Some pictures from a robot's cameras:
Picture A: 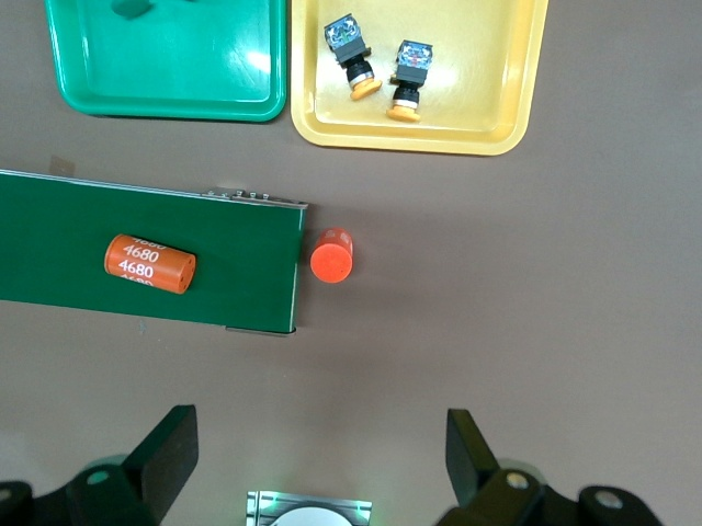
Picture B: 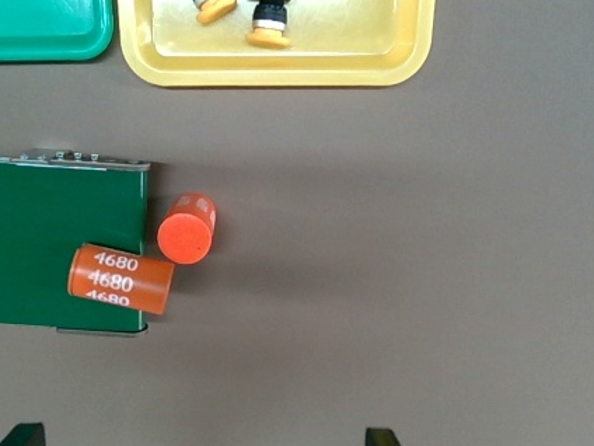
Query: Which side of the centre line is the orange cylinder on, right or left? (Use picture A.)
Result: Left
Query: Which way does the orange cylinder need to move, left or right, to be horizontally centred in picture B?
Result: Right
